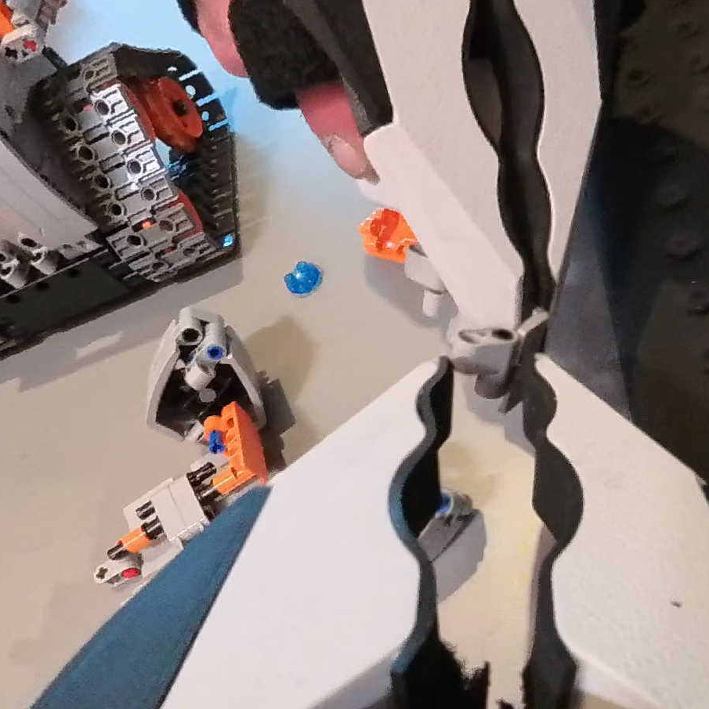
Question: What distance separates the spot at pixel (329,305) from the camera, in centimeters? Reply in plain English.
Answer: The distance from the camera to the spot at pixel (329,305) is 28.6 cm.

Question: Now determine: the spot at pixel (550,381) or the spot at pixel (491,304), which is farther from the camera? Reply in plain English.
Answer: Given the spot at pixel (550,381) and the spot at pixel (491,304), the farther one from the lens is the spot at pixel (491,304).

Question: The spot at pixel (550,381) is how far from the spot at pixel (491,304), in centimeters? Reply in plain English.
Answer: Measured in 3D, the distance from the spot at pixel (491,304) to the spot at pixel (550,381) is 4.1 cm.

Question: From the camera, how far is the spot at pixel (244,541), in centimeters? Reply in plain English.
Answer: In camera coordinates, the spot at pixel (244,541) has a depth of 8.7 cm.

Question: How far do you reckon the spot at pixel (329,305) is from the spot at pixel (244,541), in centimeters? Reply in plain English.
Answer: Taking depth into account, the spot at pixel (329,305) and the spot at pixel (244,541) are 20.3 cm apart.

